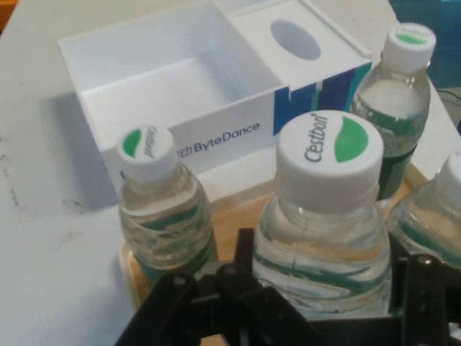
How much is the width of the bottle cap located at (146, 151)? About 1.2 inches.
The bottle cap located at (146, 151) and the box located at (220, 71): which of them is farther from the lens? The box.
